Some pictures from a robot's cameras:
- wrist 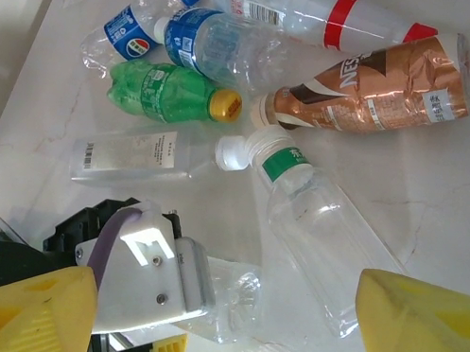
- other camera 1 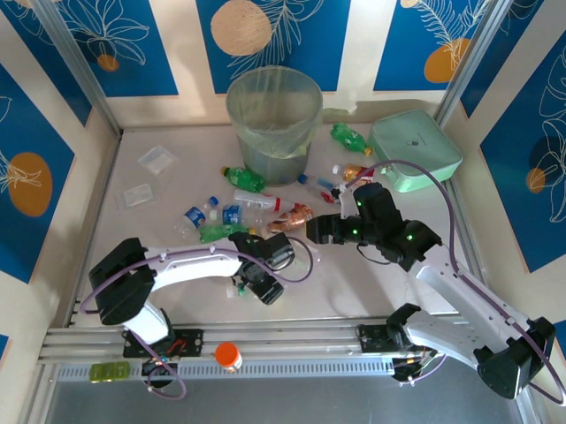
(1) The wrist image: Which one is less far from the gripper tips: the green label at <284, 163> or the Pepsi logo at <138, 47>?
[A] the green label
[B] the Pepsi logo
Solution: A
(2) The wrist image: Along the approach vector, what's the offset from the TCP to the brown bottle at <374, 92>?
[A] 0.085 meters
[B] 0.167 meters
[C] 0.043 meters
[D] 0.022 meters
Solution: B
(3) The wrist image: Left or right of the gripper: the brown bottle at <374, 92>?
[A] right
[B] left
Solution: A
